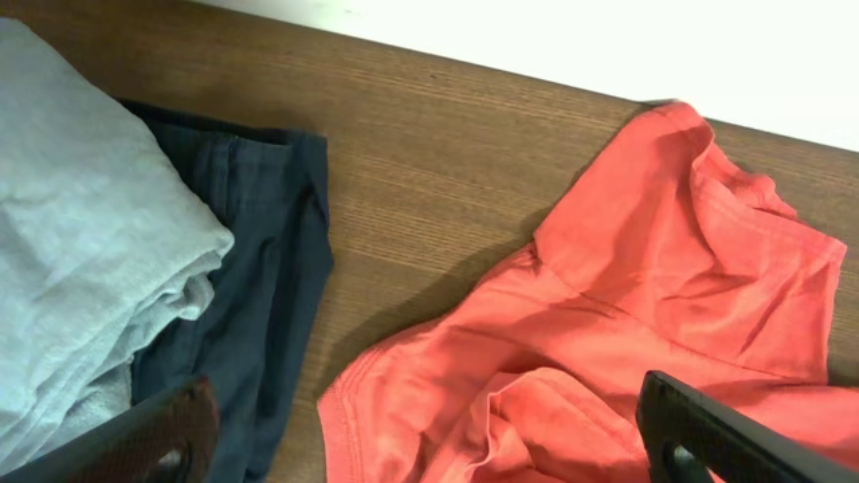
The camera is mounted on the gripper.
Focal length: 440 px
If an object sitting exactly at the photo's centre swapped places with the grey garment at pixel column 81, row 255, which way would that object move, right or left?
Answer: Left
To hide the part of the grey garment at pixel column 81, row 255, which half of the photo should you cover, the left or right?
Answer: Left
